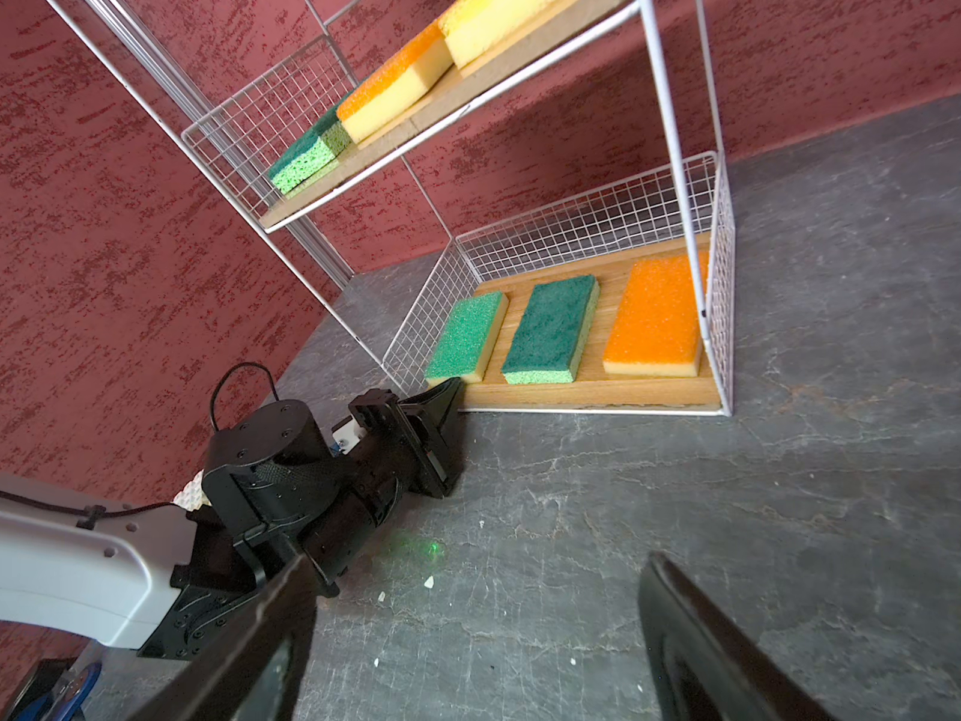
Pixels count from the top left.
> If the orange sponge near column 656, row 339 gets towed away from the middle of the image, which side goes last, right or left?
Left
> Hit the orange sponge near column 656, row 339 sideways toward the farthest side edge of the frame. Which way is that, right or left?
Left
